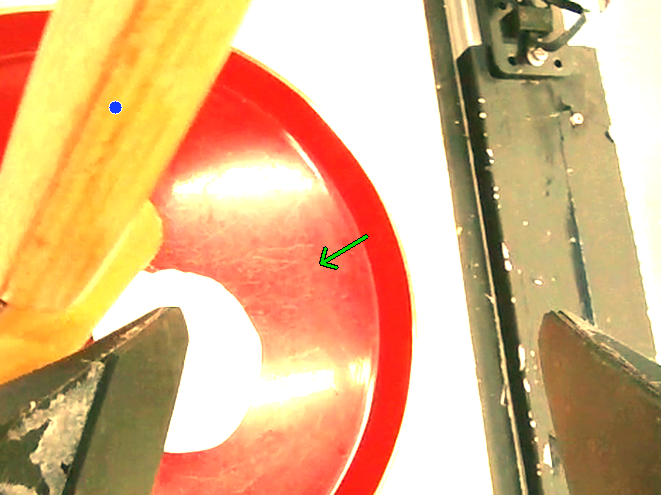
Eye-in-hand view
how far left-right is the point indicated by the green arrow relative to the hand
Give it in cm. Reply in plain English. The horizontal offset in the image from the tool tip to the point indicated by the green arrow is 2.0 centimetres to the left.
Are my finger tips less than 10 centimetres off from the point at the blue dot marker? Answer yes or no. yes
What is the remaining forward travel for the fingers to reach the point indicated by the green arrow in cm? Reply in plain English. Depth-wise, along the approach, the point indicated by the green arrow lies in front of the fingers by 13.2 centimetres.
